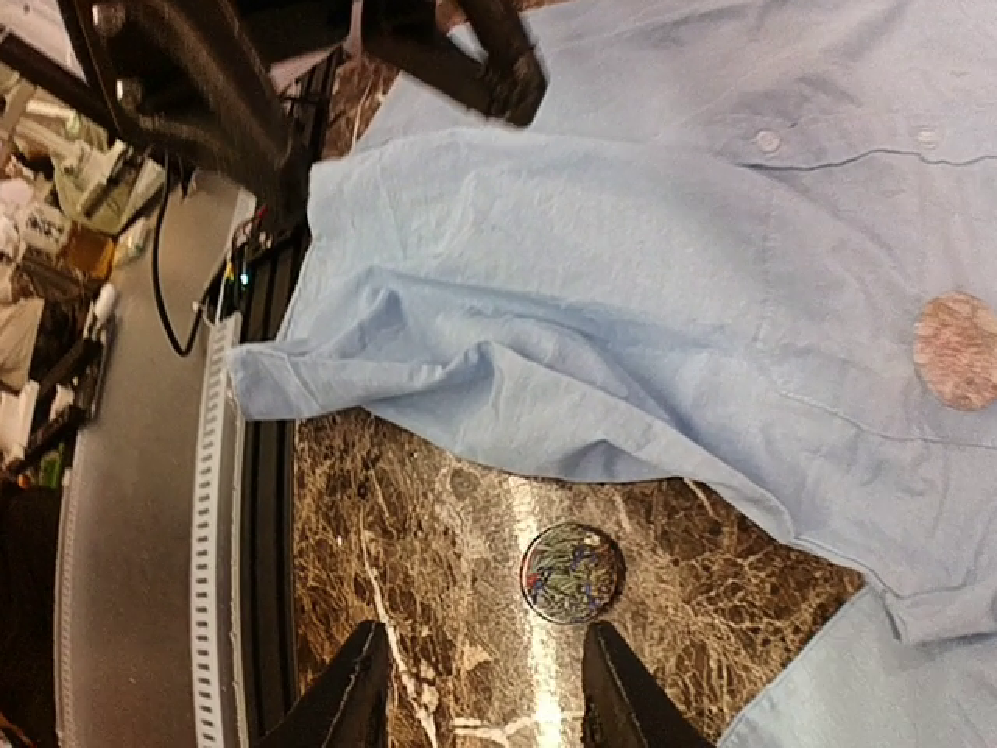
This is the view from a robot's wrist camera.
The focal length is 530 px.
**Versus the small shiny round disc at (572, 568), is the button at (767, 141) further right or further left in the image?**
right

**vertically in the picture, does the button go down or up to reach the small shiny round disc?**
down

